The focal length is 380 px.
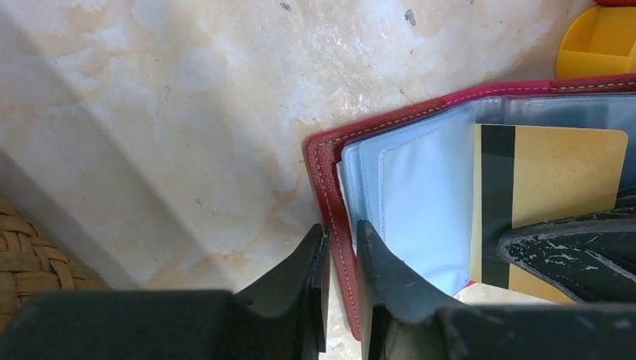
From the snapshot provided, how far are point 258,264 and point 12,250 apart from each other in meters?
0.076

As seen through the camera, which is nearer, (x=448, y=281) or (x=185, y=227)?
(x=185, y=227)

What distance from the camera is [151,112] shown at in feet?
0.387

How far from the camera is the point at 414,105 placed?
0.142 m

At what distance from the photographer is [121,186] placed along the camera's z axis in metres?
0.124

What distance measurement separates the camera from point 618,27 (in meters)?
0.133

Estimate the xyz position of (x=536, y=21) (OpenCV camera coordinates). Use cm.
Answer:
(8.8, -6.4, 14.4)

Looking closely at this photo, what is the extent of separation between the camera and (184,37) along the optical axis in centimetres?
11.2

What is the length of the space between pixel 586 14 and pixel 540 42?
2.2cm

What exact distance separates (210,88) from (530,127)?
0.383ft

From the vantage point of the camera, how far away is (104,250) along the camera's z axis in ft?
0.429

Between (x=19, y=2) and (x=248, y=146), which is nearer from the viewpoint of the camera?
(x=19, y=2)

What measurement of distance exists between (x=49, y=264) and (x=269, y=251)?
2.74 inches

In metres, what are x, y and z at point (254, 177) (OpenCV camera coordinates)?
(-0.022, -0.001, 0.136)

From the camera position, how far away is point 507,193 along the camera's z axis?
0.156 metres

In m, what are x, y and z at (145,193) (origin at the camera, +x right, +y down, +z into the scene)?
(-0.057, 0.004, 0.127)

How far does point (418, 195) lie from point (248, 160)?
7.2 cm

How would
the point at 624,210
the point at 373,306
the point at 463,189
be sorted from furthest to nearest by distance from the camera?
the point at 463,189 → the point at 624,210 → the point at 373,306

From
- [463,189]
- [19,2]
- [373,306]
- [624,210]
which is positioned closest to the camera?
[373,306]

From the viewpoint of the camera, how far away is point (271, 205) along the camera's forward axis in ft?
0.466

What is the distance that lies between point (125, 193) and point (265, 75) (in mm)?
60

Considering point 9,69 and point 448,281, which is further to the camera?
point 448,281

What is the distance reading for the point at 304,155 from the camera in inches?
5.44
